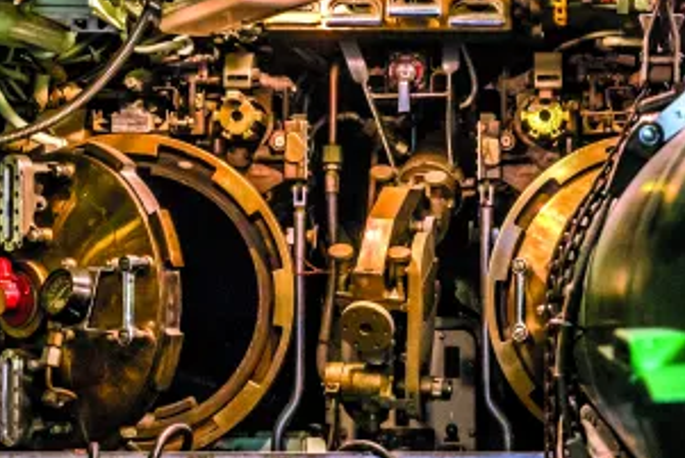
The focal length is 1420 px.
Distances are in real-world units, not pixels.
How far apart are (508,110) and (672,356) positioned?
21.0 ft

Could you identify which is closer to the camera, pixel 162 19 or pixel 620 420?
pixel 620 420

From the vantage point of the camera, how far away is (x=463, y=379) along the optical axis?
7.32 meters

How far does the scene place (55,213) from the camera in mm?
7155

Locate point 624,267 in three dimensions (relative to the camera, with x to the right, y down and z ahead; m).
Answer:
(0.45, 0.06, 2.22)

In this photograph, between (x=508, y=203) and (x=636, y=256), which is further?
(x=508, y=203)

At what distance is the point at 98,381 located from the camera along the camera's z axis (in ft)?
22.5

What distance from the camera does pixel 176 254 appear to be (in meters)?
7.11

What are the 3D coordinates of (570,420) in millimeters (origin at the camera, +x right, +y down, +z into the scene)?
(605, 510, 3739)

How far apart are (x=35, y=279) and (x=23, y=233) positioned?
0.76 ft

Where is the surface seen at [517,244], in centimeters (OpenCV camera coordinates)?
(87, 8, 704)

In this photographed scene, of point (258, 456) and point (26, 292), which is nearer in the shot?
point (258, 456)

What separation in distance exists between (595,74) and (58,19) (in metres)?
2.80

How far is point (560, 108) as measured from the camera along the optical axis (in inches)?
299

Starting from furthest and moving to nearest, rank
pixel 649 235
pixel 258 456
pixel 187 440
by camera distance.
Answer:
pixel 187 440 > pixel 258 456 > pixel 649 235

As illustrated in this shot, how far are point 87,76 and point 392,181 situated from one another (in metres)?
1.79

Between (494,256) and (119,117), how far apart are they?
2171 mm

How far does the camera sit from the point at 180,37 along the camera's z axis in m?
7.55

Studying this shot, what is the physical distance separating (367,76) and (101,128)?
144 centimetres

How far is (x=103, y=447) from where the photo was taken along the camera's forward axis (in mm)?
6933

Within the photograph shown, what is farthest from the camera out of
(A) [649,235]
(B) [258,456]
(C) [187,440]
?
(C) [187,440]

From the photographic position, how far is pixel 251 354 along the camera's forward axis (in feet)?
23.9

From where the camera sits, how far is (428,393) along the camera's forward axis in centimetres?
672
